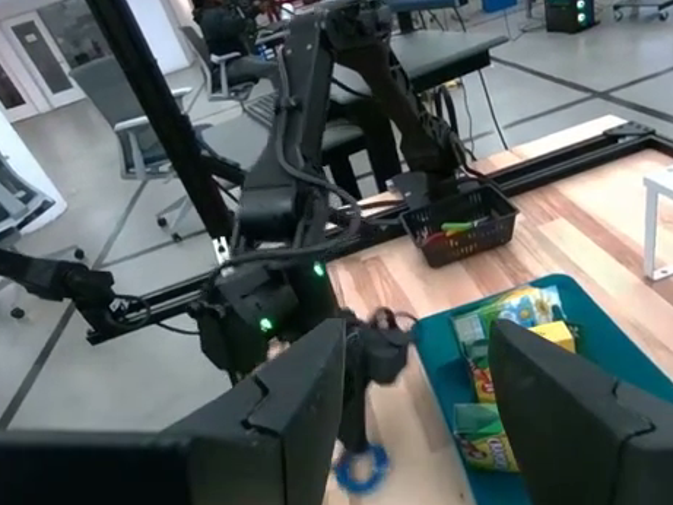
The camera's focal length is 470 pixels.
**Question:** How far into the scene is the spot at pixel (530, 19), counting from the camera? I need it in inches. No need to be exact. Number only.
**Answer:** 207

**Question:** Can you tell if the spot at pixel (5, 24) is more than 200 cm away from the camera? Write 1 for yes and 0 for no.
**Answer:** 1

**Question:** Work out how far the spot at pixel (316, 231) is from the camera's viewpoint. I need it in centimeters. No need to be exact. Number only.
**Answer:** 41

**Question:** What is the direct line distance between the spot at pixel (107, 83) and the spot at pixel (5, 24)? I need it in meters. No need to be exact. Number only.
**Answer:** 2.72

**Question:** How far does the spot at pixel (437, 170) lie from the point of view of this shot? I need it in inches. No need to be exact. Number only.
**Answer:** 31

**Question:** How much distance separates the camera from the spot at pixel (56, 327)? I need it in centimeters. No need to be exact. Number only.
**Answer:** 282

